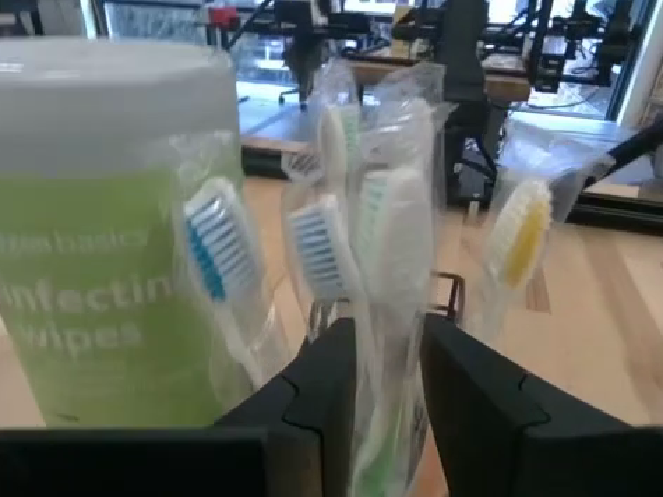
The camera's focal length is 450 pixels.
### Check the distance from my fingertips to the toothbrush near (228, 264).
4.4 centimeters

